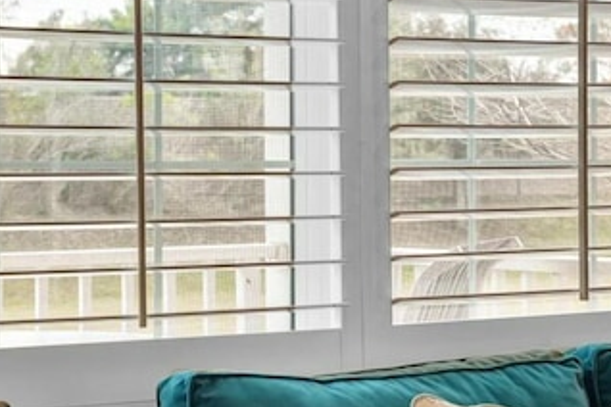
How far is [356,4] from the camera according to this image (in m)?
2.61

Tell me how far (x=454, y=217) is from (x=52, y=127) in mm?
802

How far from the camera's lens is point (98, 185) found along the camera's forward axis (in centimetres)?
245

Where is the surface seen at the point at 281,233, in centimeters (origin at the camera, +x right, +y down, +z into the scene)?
(-5, 6, 261)

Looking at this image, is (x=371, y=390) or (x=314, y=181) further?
(x=314, y=181)

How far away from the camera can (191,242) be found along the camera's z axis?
2.50 meters

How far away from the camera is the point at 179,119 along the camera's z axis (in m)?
2.49

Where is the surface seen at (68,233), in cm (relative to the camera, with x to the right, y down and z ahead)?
(-41, 5, 242)

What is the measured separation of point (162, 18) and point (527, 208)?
83 cm

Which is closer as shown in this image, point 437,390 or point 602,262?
point 437,390

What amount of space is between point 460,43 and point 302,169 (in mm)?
399

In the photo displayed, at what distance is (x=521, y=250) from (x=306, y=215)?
1.56 ft

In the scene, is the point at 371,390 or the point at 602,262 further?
the point at 602,262

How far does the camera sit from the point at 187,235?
2502mm

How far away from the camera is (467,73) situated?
271cm

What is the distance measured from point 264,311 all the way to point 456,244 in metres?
0.44

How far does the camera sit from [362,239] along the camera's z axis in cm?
262

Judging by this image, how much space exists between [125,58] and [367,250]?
1.93 ft

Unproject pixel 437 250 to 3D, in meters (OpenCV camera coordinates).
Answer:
(0.26, 0.09, 2.70)

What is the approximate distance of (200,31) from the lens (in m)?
2.52

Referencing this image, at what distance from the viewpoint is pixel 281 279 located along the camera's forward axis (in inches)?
103
